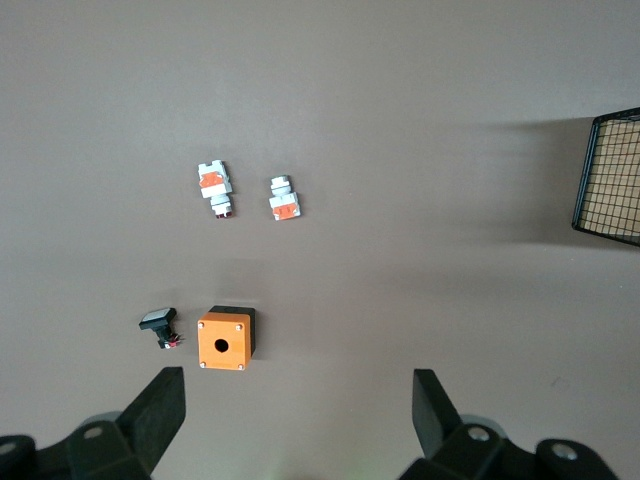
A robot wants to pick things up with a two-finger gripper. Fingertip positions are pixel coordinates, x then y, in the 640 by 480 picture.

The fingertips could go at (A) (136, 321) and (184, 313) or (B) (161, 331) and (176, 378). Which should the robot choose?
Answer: A

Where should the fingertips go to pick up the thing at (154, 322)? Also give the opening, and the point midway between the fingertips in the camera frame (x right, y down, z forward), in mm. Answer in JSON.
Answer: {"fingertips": [[136, 318], [184, 325]], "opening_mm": 81, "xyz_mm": [-268, 128, 636]}

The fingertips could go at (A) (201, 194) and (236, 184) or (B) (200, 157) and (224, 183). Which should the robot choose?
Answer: A

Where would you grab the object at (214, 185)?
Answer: [[196, 188], [239, 180]]

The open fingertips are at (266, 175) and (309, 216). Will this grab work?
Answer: Yes

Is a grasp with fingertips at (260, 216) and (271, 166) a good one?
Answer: No

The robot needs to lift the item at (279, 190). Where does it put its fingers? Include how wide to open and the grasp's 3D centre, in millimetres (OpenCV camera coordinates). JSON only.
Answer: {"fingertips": [[266, 201], [303, 192]], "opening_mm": 59, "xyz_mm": [-57, -70, 580]}

